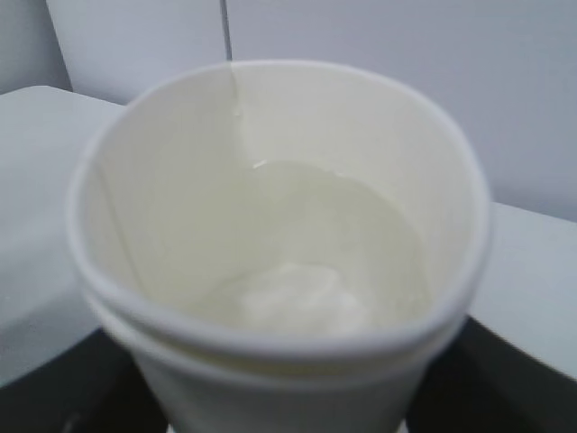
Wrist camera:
how far away is point (319, 57) from the camera in this shot
A: 1392 millimeters
B: 722 millimeters
C: 2683 millimeters
D: 374 millimeters
Answer:
D
Which is nearest the camera out of point (203, 37) and point (130, 396)?
A: point (130, 396)
B: point (203, 37)
Answer:
A
Give me the depth of point (34, 313).
A: 1229 millimeters
B: 449 millimeters
C: 271 millimeters
D: 743 millimeters
Answer:
C
Between point (515, 179) and point (319, 57), what's the distance?
A: 182 millimeters
B: 115 millimeters
Answer:
A
Determine whether point (9, 48) is positioned farther from the camera than point (515, 179).
A: No
B: Yes
Answer:
B
